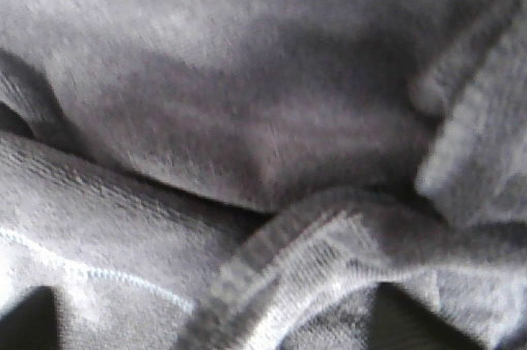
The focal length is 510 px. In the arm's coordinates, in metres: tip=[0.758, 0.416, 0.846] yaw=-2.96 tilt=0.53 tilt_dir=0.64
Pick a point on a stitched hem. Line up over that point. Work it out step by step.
Stitched hem: at (267, 283)
Where the gripper would land: (275, 226)
Gap right in the image ≈ 0.012 m
Gap up in the image ≈ 0.016 m (as if seen from straight overhead; perspective puts the point's pixel below the landing spot)
Image right, in the arm's axes = (cos(yaw), sin(yaw)) = (cos(-2.96), sin(-2.96)) = (-0.984, -0.181)
Image up, in the arm's axes = (-sin(yaw), cos(yaw)) = (0.181, -0.984)
Move = gap right × image right + gap up × image up = 0.012 × (-0.984, -0.181) + 0.016 × (0.181, -0.984) = (-0.009, -0.018) m
New position = tip + move = (0.758, 0.416) + (-0.009, -0.018) = (0.749, 0.398) m
Length of the move = √((-0.009)² + (-0.018)²) = 0.02012 m
Lined up before the move (within 0.02 m)? 0.02012 ≥ 0.02, so no
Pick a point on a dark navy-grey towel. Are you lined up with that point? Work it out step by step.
Dark navy-grey towel: at (225, 116)
Where the gripper would land: (275, 226)
Gap right in the image ≈ -0.020 m
Gap up in the image ≈ 0.029 m
Image right, in the arm's axes = (cos(yaw), sin(yaw)) = (cos(-2.96), sin(-2.96)) = (-0.984, -0.181)
Image up, in the arm's axes = (-sin(yaw), cos(yaw)) = (0.181, -0.984)
Move = gap right × image right + gap up × image up = -0.020 × (-0.984, -0.181) + 0.029 × (0.181, -0.984) = (0.025, -0.025) m
New position = tip + move = (0.758, 0.416) + (0.025, -0.025) = (0.783, 0.391) m
Length of the move = √(0.025² + (-0.025)²) = 0.035 m
Lined up (within 0.02 m)? 0.035 ≥ 0.02, so no
